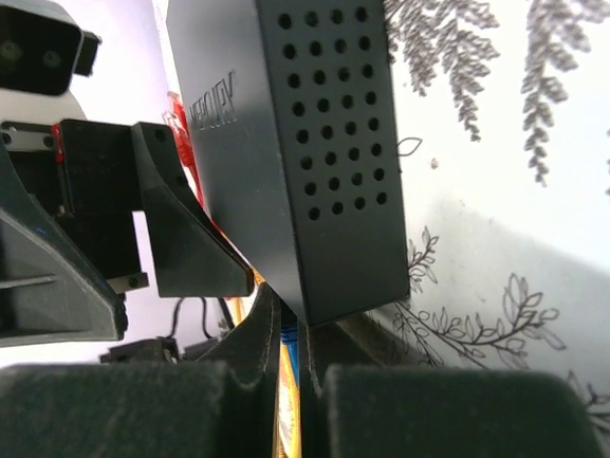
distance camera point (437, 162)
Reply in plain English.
Depth: 7.5 cm.
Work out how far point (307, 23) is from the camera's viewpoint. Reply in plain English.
Point (307, 23) sits about 7.5 cm away.
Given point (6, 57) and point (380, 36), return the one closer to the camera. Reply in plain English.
Point (380, 36) is nearer the lens.
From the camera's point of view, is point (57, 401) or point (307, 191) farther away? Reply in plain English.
point (307, 191)
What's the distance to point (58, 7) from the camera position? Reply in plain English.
Approximately 20.7 cm.
